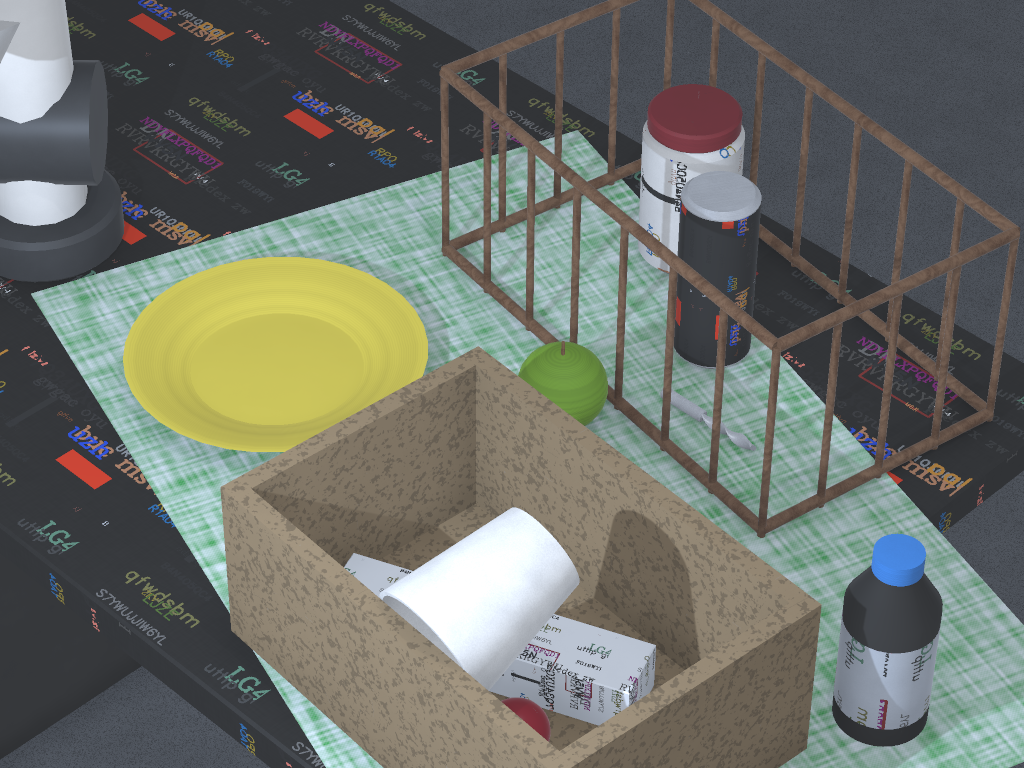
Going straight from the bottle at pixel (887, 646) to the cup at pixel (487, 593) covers 0.8 feet.
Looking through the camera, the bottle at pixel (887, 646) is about 5.7 feet away.
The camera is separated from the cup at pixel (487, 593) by 5.5 feet.
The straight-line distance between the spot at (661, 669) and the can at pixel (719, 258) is 1.0 feet.
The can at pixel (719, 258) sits 6.5 feet from the camera.
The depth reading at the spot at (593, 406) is 6.5 feet.
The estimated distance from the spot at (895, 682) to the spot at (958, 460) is 0.9 feet.
